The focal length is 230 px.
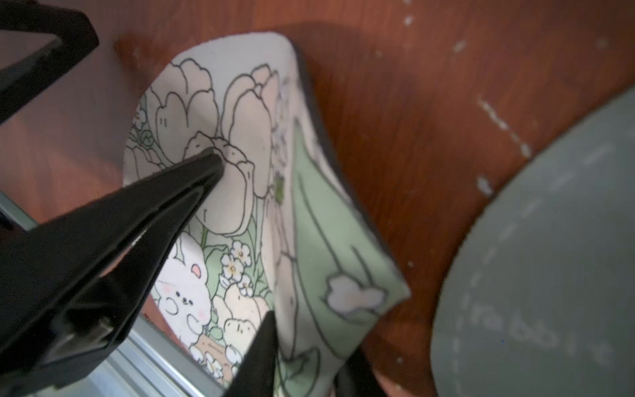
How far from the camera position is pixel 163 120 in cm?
10.2

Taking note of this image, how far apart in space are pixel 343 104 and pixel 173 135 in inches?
3.16

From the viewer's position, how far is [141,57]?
0.323ft

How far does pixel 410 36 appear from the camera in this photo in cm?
6.1

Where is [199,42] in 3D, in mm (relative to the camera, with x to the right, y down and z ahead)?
(-46, -57, 85)

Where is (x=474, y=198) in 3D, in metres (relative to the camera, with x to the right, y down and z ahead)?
(0.043, 0.000, 0.064)

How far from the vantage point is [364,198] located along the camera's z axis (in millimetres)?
76

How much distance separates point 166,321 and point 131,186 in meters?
0.119

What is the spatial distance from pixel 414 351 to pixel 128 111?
0.163 metres

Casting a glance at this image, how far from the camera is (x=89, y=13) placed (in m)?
0.104

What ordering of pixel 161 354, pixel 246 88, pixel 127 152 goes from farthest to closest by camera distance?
1. pixel 161 354
2. pixel 127 152
3. pixel 246 88

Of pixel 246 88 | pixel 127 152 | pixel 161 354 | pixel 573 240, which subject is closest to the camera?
pixel 573 240

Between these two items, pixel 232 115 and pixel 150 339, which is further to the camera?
pixel 150 339

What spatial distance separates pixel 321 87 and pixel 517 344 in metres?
0.092

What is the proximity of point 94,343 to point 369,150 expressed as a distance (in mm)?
127

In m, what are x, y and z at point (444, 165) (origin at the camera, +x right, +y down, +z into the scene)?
(0.036, -0.009, 0.065)

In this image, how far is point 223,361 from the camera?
0.131m

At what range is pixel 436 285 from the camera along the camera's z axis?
74mm

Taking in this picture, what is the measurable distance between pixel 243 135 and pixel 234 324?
9.2cm

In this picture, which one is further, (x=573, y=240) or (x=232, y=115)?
(x=232, y=115)

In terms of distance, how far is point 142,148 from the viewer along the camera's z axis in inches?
4.38

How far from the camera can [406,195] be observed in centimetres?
7.1

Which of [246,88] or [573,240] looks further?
[246,88]
